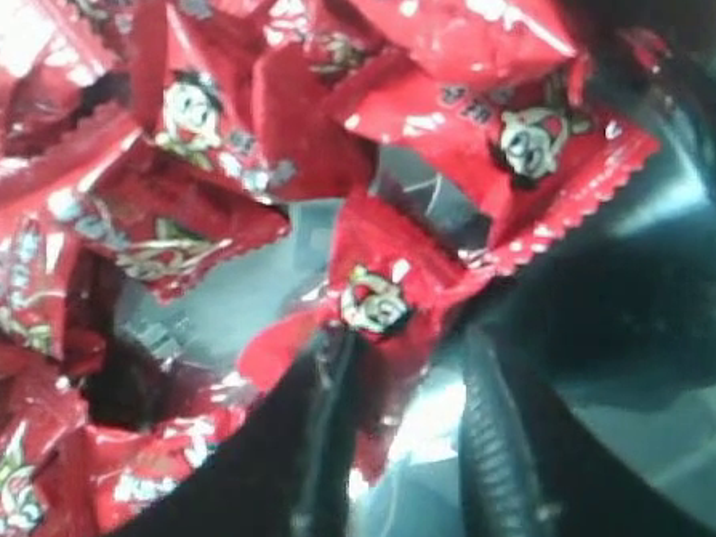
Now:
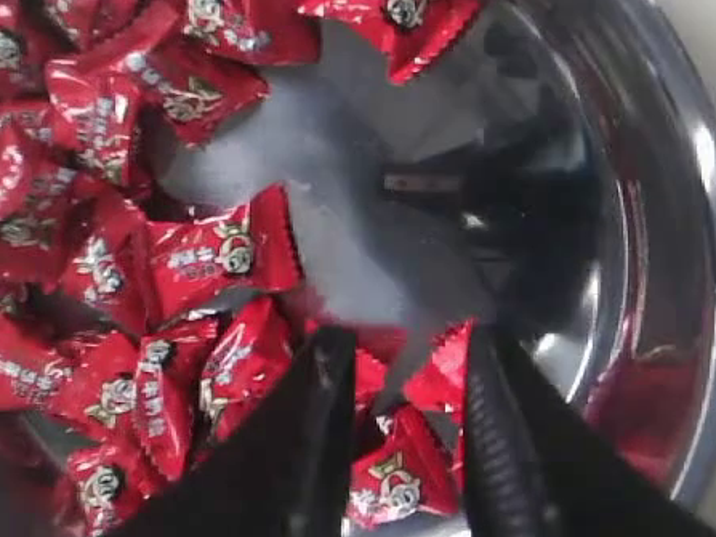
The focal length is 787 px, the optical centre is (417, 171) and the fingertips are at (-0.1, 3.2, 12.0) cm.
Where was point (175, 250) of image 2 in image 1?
[126, 473]
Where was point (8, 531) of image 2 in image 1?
out of view
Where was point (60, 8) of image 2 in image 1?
out of view
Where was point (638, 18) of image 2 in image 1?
out of view
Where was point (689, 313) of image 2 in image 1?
out of view
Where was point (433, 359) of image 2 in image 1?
out of view
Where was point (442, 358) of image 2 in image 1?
out of view
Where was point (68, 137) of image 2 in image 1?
out of view
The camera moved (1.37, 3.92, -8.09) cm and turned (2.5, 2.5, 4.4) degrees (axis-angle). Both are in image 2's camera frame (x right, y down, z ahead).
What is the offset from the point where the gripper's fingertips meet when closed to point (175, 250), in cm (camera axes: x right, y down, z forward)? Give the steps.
Match in image 1: (126, 473)
Lens distortion: small
Without the rotation = (126, 473) rotated by (-2.5, -2.5, -4.4) degrees = (107, 542)
Disparity in y = 542 - 250 = 292 px
Pixels from centre = 542 - 171 = 371 px
Depth = (focal length · move down - pixels from centre · move ahead) / disparity = (787 · 3.92 - 371 · (-8.09)) / 292 = (3085.04 - (-3001.39)) / 292 = 6086.43 / 292 = 20.8 cm
Right of the camera = (x - centre x) · depth / focal length = (175 - 417) · 20.8 / 787 = -6.4 cm
Down from the camera = (y - centre y) · depth / focal length = (250 - 171) · 20.8 / 787 = 2.1 cm
Offset = (right, down, depth) - fingertips = (-6.4, 2.1, 20.8) - (-0.1, 3.2, 12.0) = (-6.3, -1.1, 8.8) cm
Between the fingers? no
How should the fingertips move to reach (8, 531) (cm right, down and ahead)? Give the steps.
Match in image 1: out of view, so can't triangulate
Depth by eye ≈ 21.9 cm
Right of the camera ≈ -11.2 cm
Down from the camera ≈ 9.9 cm
Offset = (right, down, depth) - fingertips = (-11.2, 9.9, 21.9) - (-0.1, 3.2, 12.0) = (-11.1, 6.7, 9.9) cm
Between the fingers? no
